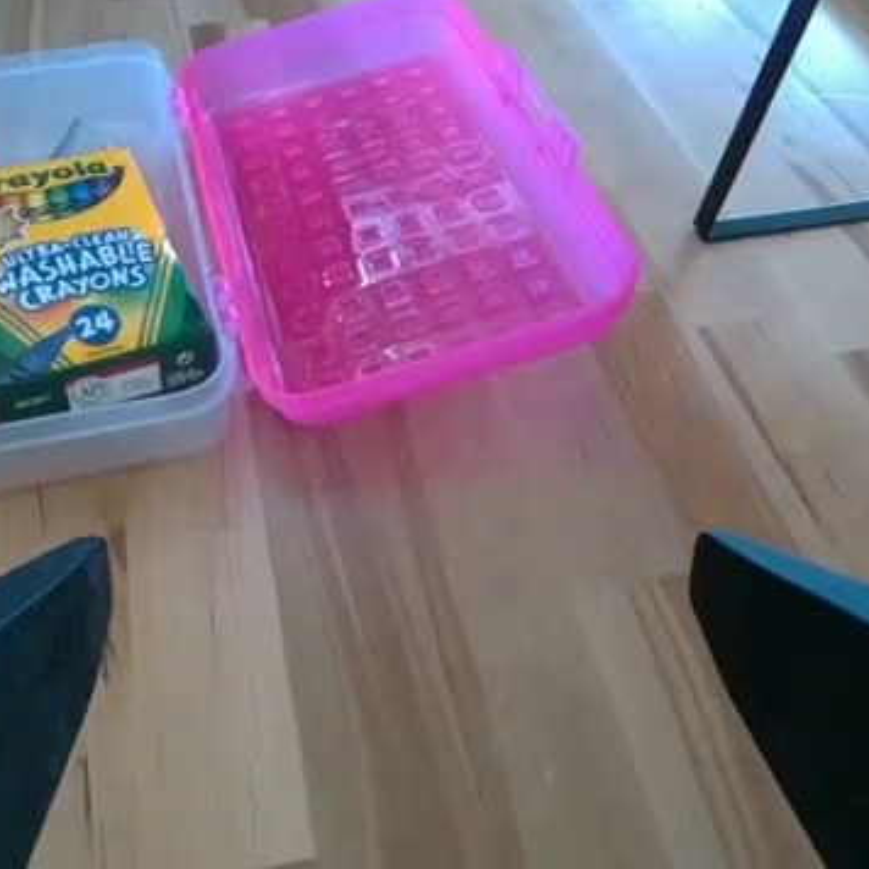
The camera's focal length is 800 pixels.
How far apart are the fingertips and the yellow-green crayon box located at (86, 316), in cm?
I'd put it at 17.8cm.

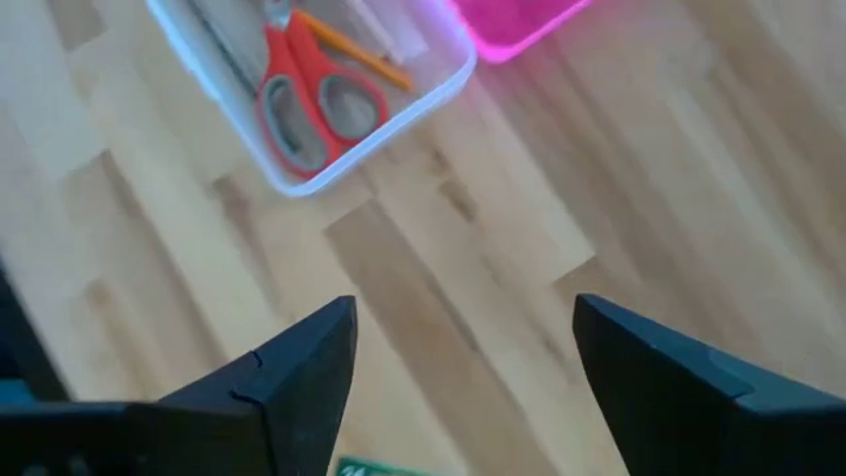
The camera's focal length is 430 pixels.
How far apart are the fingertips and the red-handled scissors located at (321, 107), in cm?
I'd put it at 18.7cm.

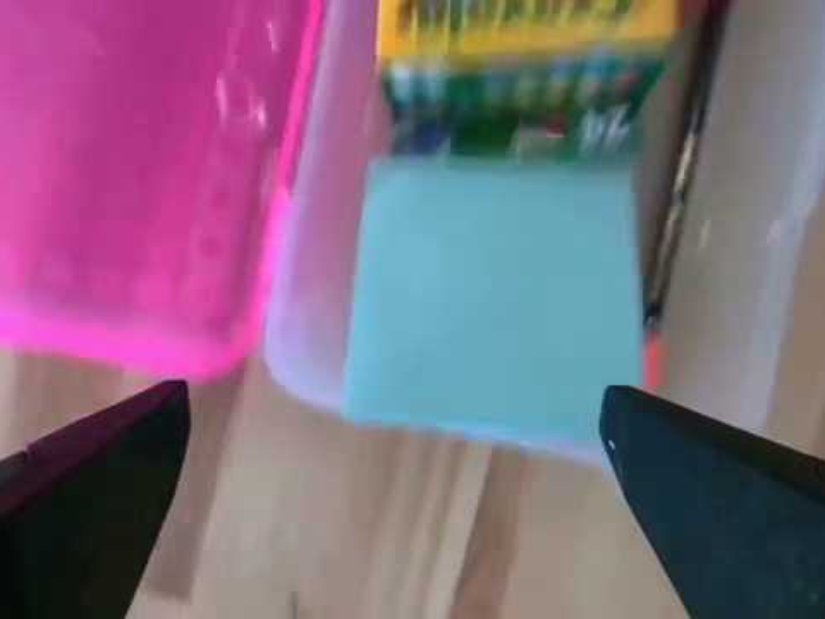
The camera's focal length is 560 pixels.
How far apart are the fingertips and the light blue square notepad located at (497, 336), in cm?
I'd put it at 4.5cm.

